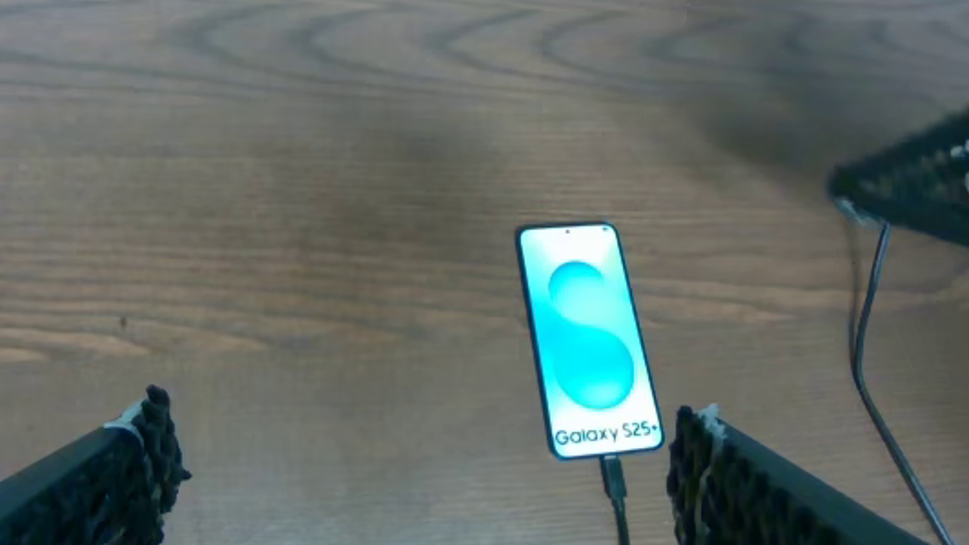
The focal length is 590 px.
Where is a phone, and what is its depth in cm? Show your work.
Position in the image: (601, 416)
Endpoints: (570, 224), (608, 453)
Size in the image = sqrt((608 - 570)^2 + (453 - 224)^2) = 232 px
Physical size ≈ 15.6 cm
Distance = focal length * physical size / size in the image = 590 * 15.6 / 232 = 39.7 cm
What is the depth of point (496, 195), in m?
0.44
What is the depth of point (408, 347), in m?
0.39
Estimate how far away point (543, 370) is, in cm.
38.7
